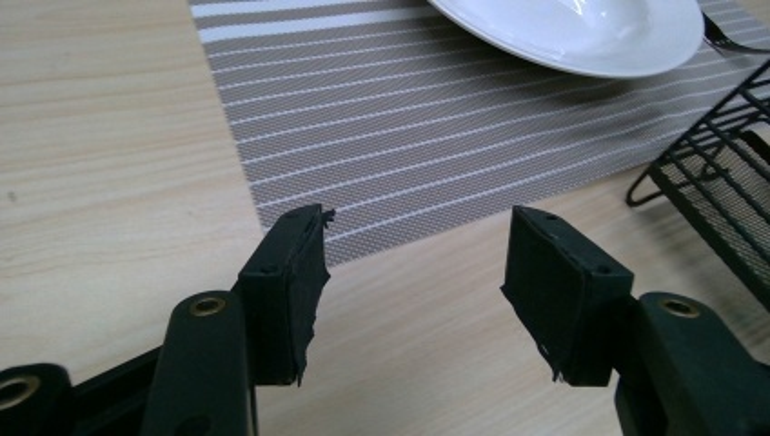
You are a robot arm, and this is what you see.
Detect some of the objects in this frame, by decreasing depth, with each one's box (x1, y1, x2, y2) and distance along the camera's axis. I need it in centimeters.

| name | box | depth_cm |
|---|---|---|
| black fork | [703, 15, 770, 54] | 31.2 |
| white plate | [430, 0, 705, 78] | 26.8 |
| gray striped placemat | [191, 0, 761, 265] | 21.6 |

